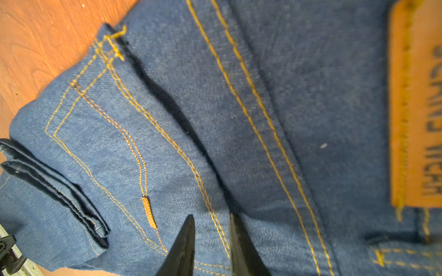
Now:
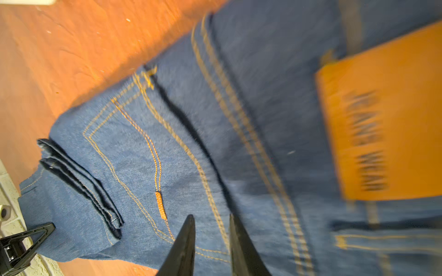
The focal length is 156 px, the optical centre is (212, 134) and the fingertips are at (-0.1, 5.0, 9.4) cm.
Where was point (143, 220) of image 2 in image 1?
[130, 228]
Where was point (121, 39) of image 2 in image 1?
[78, 28]
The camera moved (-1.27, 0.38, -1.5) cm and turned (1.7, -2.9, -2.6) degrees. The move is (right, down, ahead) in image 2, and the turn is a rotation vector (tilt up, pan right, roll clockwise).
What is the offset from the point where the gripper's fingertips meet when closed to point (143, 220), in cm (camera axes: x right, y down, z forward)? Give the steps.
Same point in image 1: (130, 228)
Lens distortion: small
Corrected for the turn = (130, 228) rotated by (-1.7, 2.9, 2.6) degrees = (134, 228)
Disparity in x = 134 - 143 = -9 px, too small to triangulate
Depth by eye ≈ 18.6 cm
Right of the camera ≈ -8.3 cm
Down from the camera ≈ 9.6 cm
From the fingertips = (right, down, depth) - fingertips = (-8.3, 9.6, 18.6) - (-0.1, 5.0, 9.4) = (-8.2, 4.6, 9.2) cm
Is that point where the fingertips would close? no
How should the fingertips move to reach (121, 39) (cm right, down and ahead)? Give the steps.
Same point in image 1: (78, 28)
Lens distortion: small
Corrected for the turn = (78, 28) rotated by (-1.7, 2.9, 2.6) degrees = (98, 33)
Disparity in x = 98 - 121 = -23 px
Pixels from centre = 98 - 212 = -114 px
Depth = (focal length * move right - pixels from centre * move ahead) / disparity = (156 * (-1.27) - (-114) * (-1.5)) / (-23) = (-198.12 - 171) / (-23) = -369.12 / (-23) = 16.0 cm
Right of the camera ≈ -9.4 cm
Down from the camera ≈ -9.3 cm
From the fingertips = (right, down, depth) - fingertips = (-9.4, -9.3, 16.0) - (-0.1, 5.0, 9.4) = (-9.3, -14.3, 6.6) cm
Is that point where the fingertips would close? no
